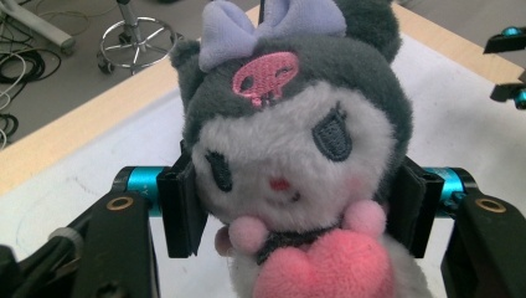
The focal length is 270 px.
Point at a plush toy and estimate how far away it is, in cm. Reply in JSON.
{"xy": [297, 133], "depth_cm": 6.9}
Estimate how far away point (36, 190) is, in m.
0.284
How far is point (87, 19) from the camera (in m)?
1.360
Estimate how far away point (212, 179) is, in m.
0.079
